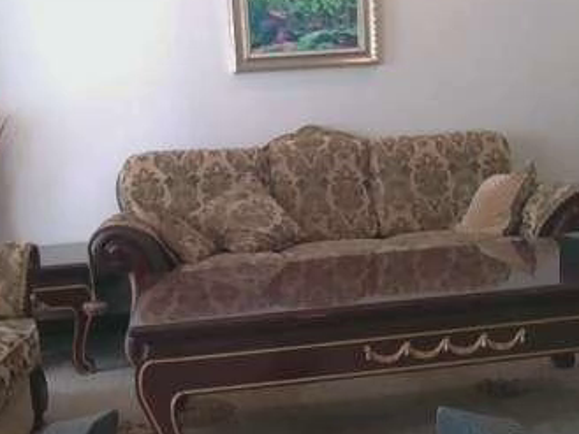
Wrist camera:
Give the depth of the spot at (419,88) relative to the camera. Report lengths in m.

Maybe 3.999 m.

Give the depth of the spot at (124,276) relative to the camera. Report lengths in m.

Maybe 3.475 m.

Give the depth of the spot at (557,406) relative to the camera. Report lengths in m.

Maybe 2.373 m.

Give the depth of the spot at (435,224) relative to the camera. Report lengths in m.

Maybe 3.672 m.

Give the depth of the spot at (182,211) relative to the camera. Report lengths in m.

Maybe 3.469 m.

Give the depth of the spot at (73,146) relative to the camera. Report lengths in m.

Maybe 3.709 m.

